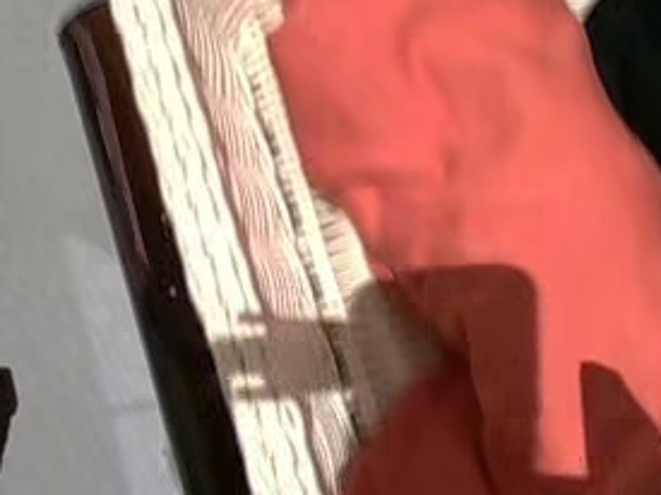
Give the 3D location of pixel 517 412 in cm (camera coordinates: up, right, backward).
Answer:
(-4.1, 4.7, -23.3)

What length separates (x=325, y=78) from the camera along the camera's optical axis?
0.889 feet

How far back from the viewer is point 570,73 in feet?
0.83

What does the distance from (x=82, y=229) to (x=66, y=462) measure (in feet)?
0.53

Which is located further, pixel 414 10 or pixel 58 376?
pixel 58 376

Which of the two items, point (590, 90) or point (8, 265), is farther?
point (8, 265)

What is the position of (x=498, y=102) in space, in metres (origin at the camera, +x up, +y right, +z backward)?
(0.038, 0.044, -0.250)

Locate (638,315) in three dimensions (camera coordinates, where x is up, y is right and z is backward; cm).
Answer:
(-1.7, 7.4, -22.6)

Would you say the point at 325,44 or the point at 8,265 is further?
the point at 8,265

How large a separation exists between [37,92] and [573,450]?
1.801 feet

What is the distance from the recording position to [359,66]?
26.6 cm

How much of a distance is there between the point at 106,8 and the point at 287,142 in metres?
0.07

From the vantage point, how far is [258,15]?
0.964 feet

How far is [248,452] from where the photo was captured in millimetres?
223

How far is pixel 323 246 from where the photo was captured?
28.6cm

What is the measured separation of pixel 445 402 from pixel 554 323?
0.147 feet

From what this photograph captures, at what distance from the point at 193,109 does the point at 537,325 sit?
10.2cm

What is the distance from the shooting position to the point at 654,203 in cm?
23.8

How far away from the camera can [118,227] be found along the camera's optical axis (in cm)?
30.6

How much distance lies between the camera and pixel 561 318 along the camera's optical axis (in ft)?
0.76

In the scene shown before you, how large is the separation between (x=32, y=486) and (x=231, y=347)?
44.0 centimetres
